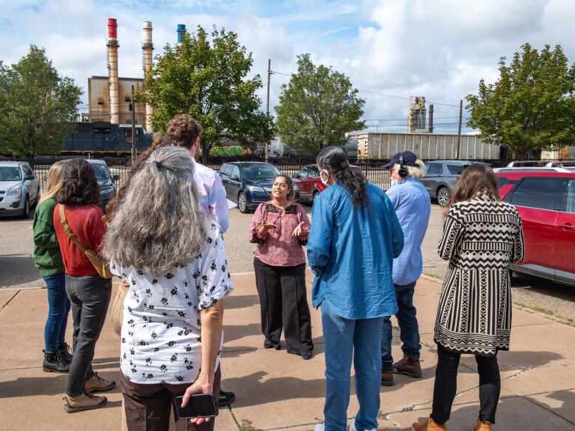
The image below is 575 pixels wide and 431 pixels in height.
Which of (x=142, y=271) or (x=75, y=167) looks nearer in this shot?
(x=142, y=271)

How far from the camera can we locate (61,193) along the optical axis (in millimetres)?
3609

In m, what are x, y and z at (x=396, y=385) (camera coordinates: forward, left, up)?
(4.22, -0.90, -1.40)

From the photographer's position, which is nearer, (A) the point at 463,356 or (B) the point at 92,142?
(A) the point at 463,356

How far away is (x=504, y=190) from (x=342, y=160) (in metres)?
5.72

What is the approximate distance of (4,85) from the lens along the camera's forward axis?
29.1 metres

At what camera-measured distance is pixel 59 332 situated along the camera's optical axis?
4257mm

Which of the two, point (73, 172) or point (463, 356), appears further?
point (463, 356)

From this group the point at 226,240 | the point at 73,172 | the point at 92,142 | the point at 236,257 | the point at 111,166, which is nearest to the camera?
the point at 73,172

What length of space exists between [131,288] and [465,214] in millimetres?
2087

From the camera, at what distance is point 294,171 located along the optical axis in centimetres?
2985

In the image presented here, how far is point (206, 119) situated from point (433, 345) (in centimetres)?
1749

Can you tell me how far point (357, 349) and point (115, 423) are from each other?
5.84ft

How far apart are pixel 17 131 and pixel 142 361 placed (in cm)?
3118

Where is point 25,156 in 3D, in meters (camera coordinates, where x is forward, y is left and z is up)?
(30.09, 15.47, 3.51)

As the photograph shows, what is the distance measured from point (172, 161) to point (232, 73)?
2085cm

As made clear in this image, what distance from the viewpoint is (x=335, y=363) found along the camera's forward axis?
308 centimetres

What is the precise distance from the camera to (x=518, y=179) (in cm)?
790

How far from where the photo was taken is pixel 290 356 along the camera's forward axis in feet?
15.9

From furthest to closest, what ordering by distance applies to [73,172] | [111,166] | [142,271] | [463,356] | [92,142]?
[92,142] → [111,166] → [463,356] → [73,172] → [142,271]

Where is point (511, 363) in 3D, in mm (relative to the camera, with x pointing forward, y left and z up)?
(4721, -2060, -1358)

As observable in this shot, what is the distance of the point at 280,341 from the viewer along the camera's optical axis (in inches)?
204

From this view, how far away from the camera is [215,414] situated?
2.14 m
